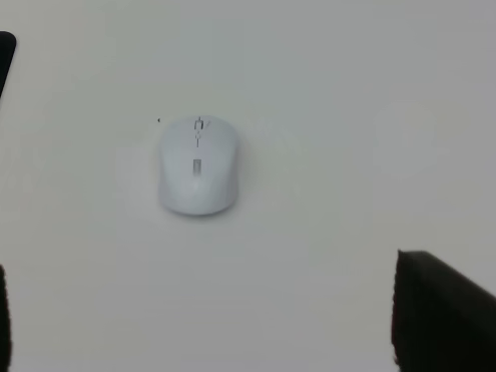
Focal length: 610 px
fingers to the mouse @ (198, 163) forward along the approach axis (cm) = 31.7
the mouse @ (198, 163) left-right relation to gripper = right
